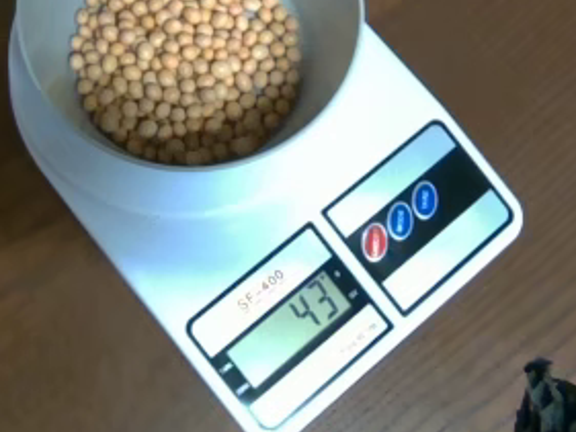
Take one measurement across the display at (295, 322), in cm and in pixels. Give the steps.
Actual span ≈ 5.1 cm
Edges: (238, 370), (336, 289)
Span in pixels = √((336 - 238)² + (370 - 289)²) = 127 px
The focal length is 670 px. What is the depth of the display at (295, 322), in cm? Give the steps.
Distance = focal length × actual span / span in pixels = 670 × 5.1 / 127 = 26.9 cm
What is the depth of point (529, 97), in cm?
31.6
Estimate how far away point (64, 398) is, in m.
0.275
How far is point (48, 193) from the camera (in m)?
0.296
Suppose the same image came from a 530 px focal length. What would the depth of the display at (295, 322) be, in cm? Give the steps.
Distance = focal length × actual span / span in pixels = 530 × 5.1 / 127 = 21.3 cm
